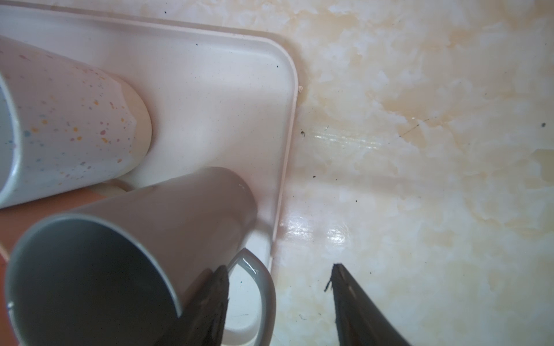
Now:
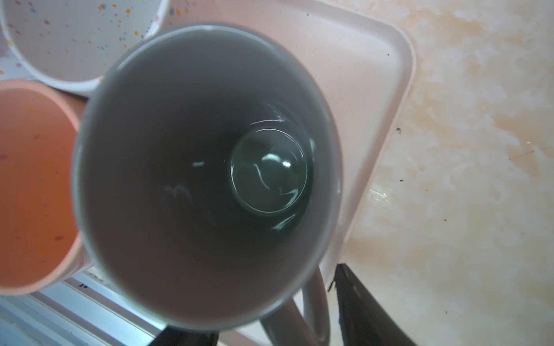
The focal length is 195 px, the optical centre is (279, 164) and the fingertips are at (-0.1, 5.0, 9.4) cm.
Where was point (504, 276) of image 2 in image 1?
[410, 235]
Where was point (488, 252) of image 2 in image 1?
[395, 219]
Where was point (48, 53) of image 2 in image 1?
out of view
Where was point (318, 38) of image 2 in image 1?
[212, 65]
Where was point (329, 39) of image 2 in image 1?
[222, 64]
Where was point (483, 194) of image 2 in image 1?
[383, 171]
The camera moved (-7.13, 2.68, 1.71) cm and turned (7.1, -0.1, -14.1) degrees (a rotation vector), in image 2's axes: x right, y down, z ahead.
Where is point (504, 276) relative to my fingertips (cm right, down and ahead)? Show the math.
Same point in image 1: (410, 235)
Lens distortion: small
Corrected for the turn = (410, 235) rotated by (-7.1, 0.1, 14.1) degrees = (393, 296)
Parallax in x = 393 - 504 = -111 px
Pixels from centre = 393 - 279 = 114 px
Depth = (focal length * move right - pixels from centre * move ahead) / parallax = (195 * (-7.13) - 114 * 1.71) / (-111) = (-1390.35 - 194.94) / (-111) = -1585.29 / (-111) = 14.3 cm
Right of the camera ≈ 16.6 cm
Down from the camera ≈ 7.8 cm
Offset = (right, down, depth) - fingertips = (16.6, 7.8, 14.3) - (-0.1, 5.0, 9.4) = (16.7, 2.8, 4.9) cm
Is that point where the fingertips would close? no
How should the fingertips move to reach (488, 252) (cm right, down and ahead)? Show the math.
Same point in image 1: (395, 219)
Lens distortion: small
Corrected for the turn = (395, 219) rotated by (-7.1, 0.1, 14.1) degrees = (381, 275)
Parallax in x = 381 - 488 = -107 px
Pixels from centre = 381 - 279 = 102 px
Depth = (focal length * move right - pixels from centre * move ahead) / parallax = (195 * (-7.13) - 102 * 1.71) / (-107) = (-1390.35 - 174.42) / (-107) = -1564.77 / (-107) = 14.6 cm
Right of the camera ≈ 15.7 cm
Down from the camera ≈ 6.2 cm
Offset = (right, down, depth) - fingertips = (15.7, 6.2, 14.6) - (-0.1, 5.0, 9.4) = (15.8, 1.2, 5.2) cm
Is that point where the fingertips would close? no
